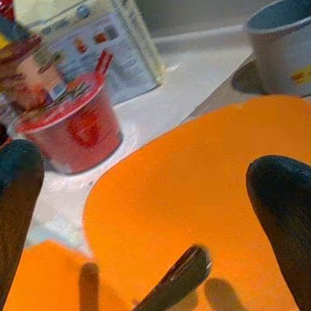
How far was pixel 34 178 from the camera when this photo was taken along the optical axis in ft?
0.30

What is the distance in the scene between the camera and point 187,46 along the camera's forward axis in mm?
573

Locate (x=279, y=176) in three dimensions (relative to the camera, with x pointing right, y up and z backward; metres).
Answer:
(0.031, -0.005, -0.089)

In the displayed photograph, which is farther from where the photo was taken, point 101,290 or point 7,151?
point 101,290

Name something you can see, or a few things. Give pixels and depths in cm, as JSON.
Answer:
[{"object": "spoon", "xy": [172, 284], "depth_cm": 16.3}]

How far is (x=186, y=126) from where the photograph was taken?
381 millimetres

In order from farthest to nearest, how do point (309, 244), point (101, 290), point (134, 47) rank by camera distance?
point (134, 47)
point (101, 290)
point (309, 244)

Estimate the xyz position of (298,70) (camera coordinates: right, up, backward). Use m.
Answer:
(0.140, 0.084, -0.341)

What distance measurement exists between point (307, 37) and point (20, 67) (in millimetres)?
308

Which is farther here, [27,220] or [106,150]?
[106,150]

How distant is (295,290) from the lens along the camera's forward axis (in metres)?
0.09

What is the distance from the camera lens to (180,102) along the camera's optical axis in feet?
1.54

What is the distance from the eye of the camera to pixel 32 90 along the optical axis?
40.2 cm

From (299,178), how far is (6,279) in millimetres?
72

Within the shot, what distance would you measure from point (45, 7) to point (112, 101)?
17.4 centimetres

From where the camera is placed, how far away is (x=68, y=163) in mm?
418

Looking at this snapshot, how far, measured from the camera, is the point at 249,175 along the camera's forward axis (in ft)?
0.34

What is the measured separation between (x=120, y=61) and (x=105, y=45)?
3.5 centimetres
